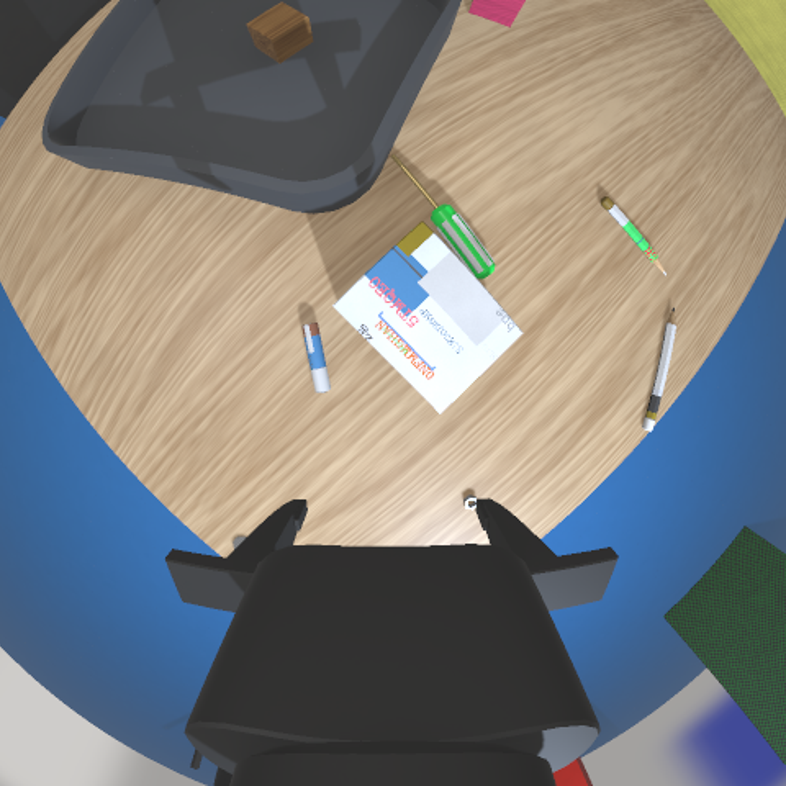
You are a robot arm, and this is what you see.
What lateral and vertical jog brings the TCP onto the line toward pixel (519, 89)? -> 99 mm right and 253 mm up to line up with pixel (519, 89).
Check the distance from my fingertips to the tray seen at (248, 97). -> 278 mm.
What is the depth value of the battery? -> Somewhere near 222 mm.
